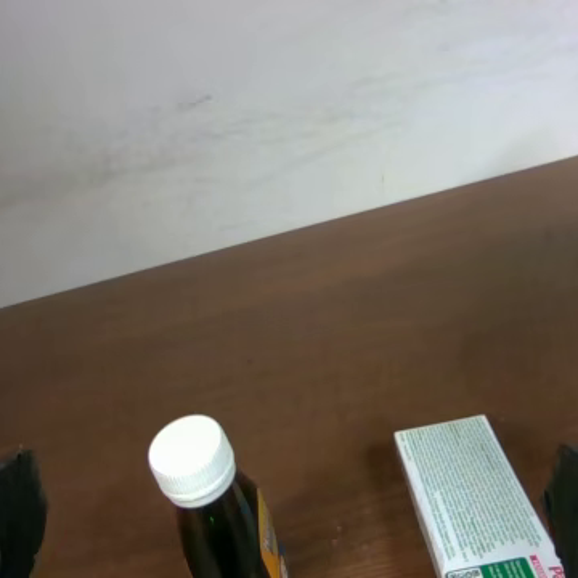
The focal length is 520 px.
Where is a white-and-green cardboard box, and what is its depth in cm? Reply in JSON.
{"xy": [482, 529], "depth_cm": 23.2}
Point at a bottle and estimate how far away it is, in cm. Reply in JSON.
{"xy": [228, 538], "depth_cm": 18.6}
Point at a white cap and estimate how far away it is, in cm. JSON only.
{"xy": [190, 450], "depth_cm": 17.3}
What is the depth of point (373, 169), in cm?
62.2
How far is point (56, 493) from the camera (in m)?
0.35
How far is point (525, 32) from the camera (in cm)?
56.5
